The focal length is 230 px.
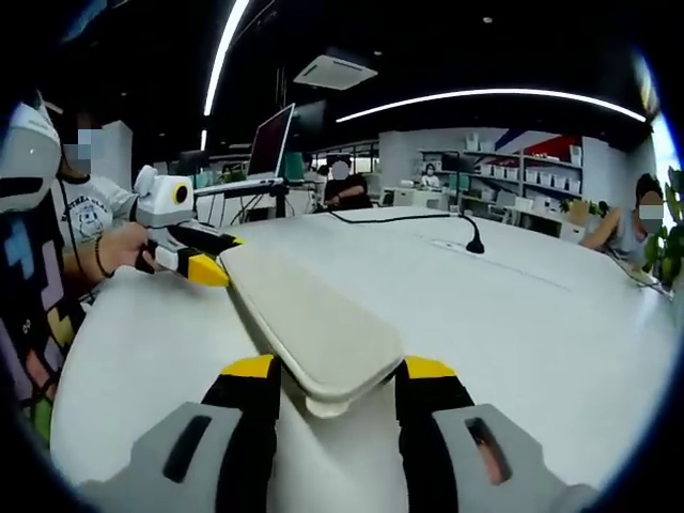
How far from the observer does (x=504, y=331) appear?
14.8 centimetres

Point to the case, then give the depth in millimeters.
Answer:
(305, 321), 119 millimeters

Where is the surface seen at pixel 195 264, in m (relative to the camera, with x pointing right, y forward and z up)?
(-0.143, 0.191, -0.008)

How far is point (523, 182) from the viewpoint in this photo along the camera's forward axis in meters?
3.125

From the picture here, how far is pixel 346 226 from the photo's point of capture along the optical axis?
0.554 metres

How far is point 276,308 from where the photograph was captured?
13.3cm

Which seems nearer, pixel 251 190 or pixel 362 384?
pixel 362 384

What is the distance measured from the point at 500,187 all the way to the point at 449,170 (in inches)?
60.22

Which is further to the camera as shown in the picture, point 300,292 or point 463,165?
point 463,165

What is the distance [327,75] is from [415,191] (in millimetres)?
2165

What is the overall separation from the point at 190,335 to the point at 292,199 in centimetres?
191.2

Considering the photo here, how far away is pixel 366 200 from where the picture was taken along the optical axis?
226.1 centimetres

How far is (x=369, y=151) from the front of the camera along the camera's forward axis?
215.00 inches

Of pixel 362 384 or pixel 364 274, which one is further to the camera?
pixel 364 274

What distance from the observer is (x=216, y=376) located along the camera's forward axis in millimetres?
112

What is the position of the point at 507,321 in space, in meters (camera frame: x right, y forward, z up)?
(0.157, 0.161, -0.061)

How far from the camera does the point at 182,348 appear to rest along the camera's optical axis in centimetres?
12.9

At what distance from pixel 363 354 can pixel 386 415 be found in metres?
0.041
